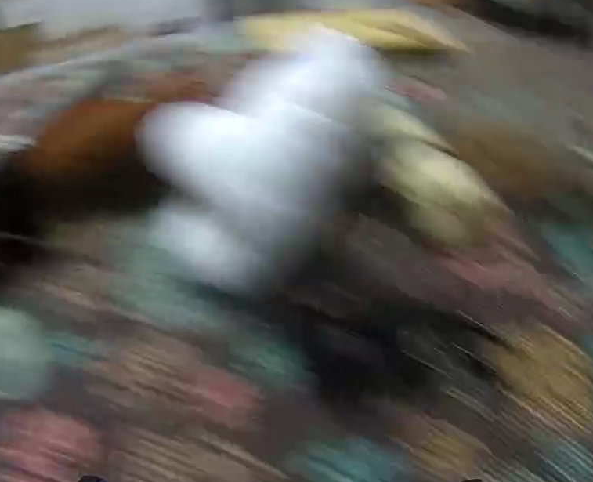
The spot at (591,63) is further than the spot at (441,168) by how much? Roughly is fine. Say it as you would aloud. Twenty-eight centimetres
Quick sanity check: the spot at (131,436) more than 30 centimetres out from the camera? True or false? False
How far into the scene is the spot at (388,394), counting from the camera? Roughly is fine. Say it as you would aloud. Eighteen centimetres
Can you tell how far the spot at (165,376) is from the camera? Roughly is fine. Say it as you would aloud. Nineteen centimetres
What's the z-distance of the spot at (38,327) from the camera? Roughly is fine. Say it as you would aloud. Twenty-one centimetres
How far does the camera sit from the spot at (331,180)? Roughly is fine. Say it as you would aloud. Twenty-one centimetres
